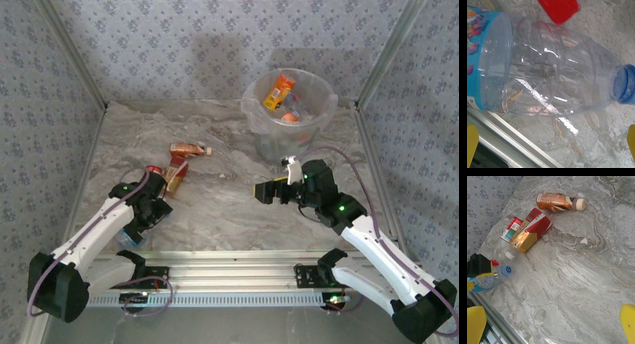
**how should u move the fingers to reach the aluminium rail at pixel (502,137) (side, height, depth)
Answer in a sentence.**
For the jaws to reach the aluminium rail at pixel (502,137), they need to travel 2.3 in to the left, 2.8 in down and 2.4 in forward.

